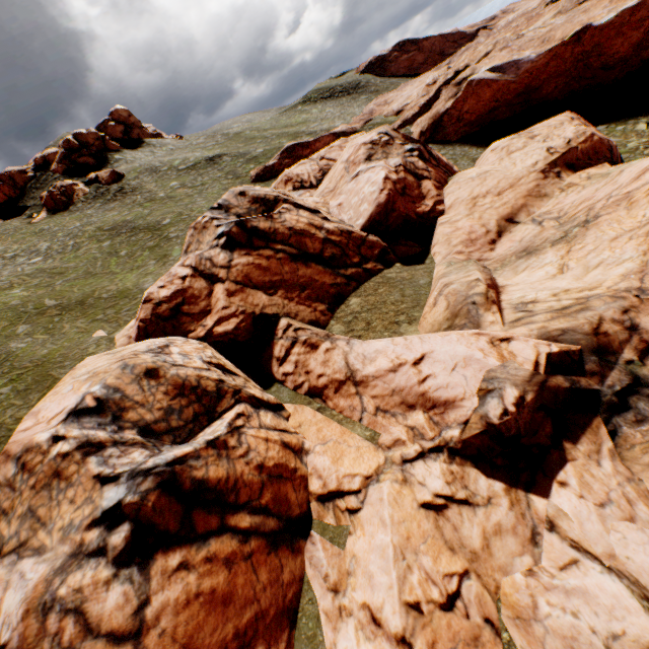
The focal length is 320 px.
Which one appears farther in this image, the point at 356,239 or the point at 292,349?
the point at 356,239

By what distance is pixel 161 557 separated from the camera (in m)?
8.53

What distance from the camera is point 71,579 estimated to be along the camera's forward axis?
24.9ft

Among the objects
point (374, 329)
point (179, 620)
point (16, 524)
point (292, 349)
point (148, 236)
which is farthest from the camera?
point (148, 236)

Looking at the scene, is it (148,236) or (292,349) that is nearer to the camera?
(292,349)

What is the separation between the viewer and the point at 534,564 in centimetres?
942

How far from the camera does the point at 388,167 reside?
85.1ft

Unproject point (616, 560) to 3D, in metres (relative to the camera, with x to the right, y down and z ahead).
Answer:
(7.64, 6.18, 8.50)

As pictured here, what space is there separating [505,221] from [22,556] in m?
26.7

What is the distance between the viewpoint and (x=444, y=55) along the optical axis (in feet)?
230

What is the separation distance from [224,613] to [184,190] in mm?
49626

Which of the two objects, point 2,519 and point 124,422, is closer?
point 2,519

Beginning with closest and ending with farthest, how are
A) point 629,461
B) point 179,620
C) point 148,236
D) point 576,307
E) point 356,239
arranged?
point 179,620 → point 629,461 → point 576,307 → point 356,239 → point 148,236

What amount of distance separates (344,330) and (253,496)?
1057 cm

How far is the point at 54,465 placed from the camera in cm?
929

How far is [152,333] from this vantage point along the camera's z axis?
18.1 meters

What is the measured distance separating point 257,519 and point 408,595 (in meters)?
4.88

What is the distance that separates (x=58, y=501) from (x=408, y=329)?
1567cm

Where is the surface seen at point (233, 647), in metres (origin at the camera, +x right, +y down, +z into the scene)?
(-2.38, 8.45, 8.49)

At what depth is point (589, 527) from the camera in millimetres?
9203

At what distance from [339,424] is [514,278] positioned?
40.6 ft

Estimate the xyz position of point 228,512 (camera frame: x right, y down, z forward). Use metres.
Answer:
(-2.99, 5.88, 10.14)

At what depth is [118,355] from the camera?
13711mm
